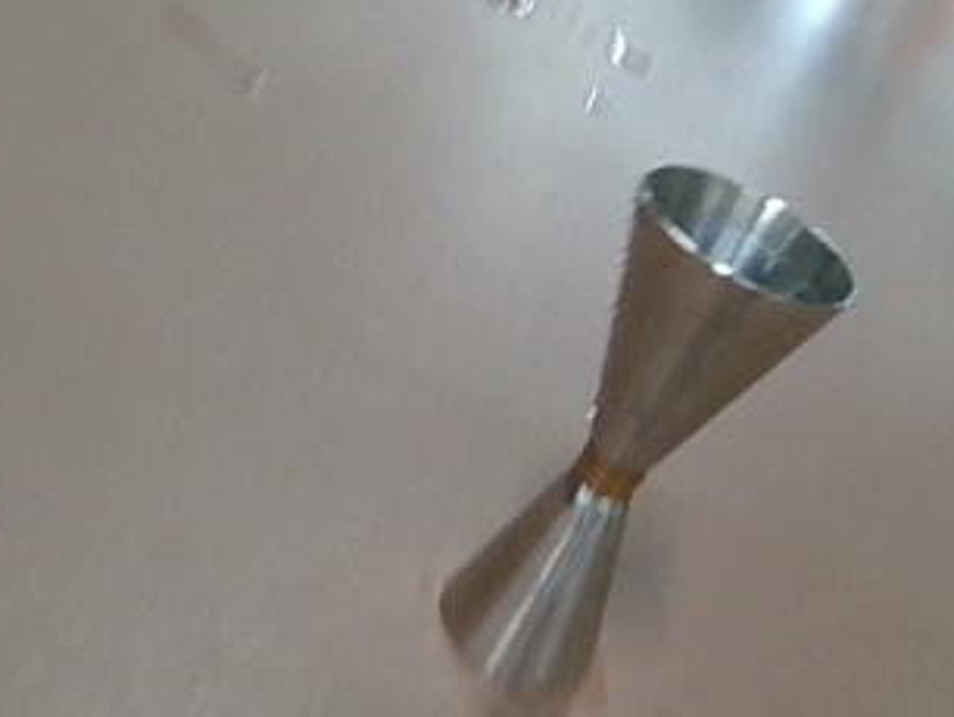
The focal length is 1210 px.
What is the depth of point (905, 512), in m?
0.441
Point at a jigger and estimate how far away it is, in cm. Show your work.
Location: (637, 453)
Edges: (456, 650), (776, 200)
Apparent span = sqrt((776 - 456)^2 + (650 - 200)^2) = 552 px
Physical span: about 12.7 cm
Distance from the camera = focal length * physical span / apparent span = 1210 * 12.7 / 552 = 27.8 cm
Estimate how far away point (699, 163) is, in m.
0.639
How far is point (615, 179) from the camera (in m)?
0.571
